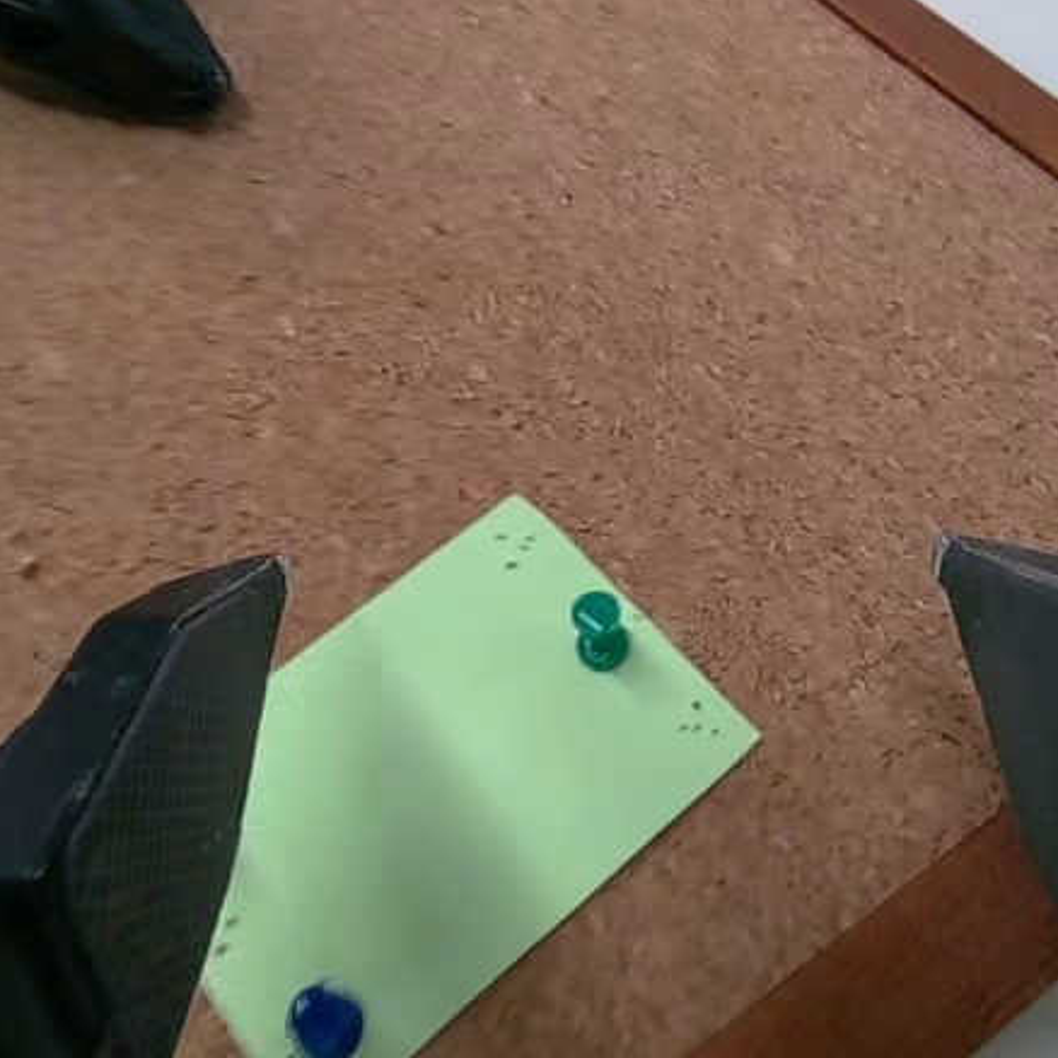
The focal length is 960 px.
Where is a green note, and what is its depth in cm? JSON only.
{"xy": [457, 781], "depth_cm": 12.8}
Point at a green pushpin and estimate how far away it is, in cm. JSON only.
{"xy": [597, 612], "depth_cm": 12.9}
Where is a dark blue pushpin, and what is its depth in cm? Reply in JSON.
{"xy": [324, 1015], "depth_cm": 10.9}
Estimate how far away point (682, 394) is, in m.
0.164
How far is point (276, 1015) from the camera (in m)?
0.114
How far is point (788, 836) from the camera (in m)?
0.126
